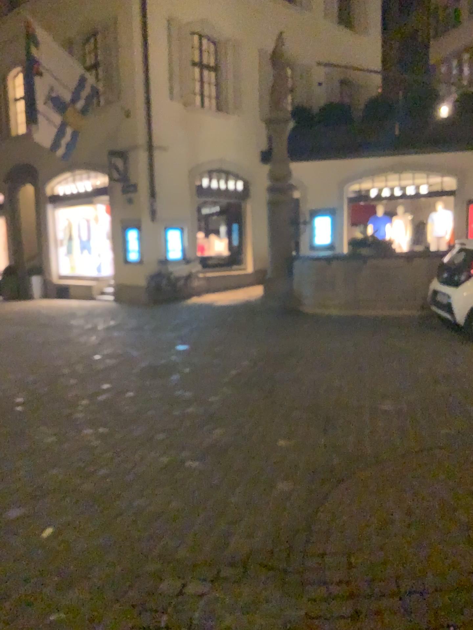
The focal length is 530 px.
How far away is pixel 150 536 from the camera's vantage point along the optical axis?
2764 mm

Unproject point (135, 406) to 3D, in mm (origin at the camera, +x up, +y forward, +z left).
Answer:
(-888, 4824, 905)

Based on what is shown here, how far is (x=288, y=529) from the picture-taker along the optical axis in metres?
2.81

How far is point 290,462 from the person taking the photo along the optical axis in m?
3.61

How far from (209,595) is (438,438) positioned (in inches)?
90.7

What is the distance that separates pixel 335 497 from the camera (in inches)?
123

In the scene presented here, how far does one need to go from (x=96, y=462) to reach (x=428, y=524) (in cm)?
216

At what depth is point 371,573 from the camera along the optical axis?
7.96ft

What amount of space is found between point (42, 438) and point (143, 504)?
1450 mm

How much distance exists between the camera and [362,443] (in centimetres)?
391

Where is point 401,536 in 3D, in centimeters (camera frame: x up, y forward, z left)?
(-115, 269, -84)

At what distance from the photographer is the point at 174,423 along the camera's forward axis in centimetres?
439

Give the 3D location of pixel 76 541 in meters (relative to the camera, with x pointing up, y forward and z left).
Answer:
(-1.20, 2.73, 0.82)

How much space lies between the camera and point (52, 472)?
11.6 ft

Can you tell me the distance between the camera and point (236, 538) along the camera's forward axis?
2.73 m

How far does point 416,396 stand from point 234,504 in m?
2.52
